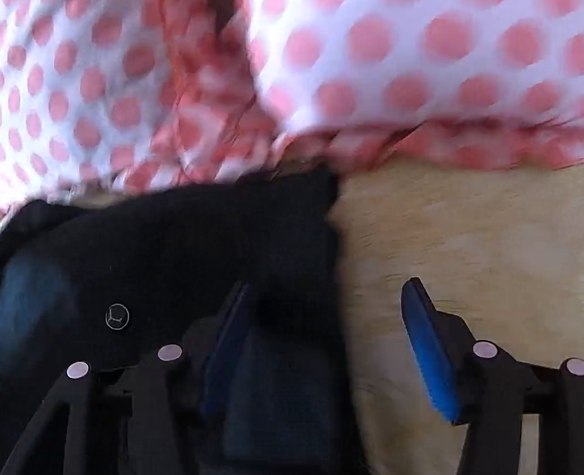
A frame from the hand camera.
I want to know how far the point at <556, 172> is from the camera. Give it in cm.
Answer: 16.1 cm
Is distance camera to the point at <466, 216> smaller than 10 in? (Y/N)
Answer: Y
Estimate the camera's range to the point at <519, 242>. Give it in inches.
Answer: 5.7 in
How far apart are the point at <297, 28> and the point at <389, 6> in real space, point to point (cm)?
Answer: 5.9 cm
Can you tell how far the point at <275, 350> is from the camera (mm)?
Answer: 134 mm
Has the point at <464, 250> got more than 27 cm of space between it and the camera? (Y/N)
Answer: N
